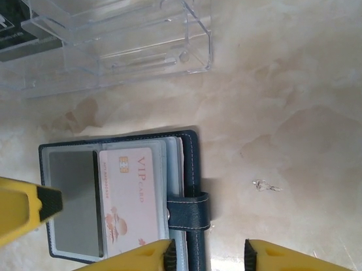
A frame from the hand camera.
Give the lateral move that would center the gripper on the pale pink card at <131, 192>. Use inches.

Left: 2.2 inches

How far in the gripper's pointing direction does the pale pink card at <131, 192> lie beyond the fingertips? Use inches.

Roughly 3.3 inches

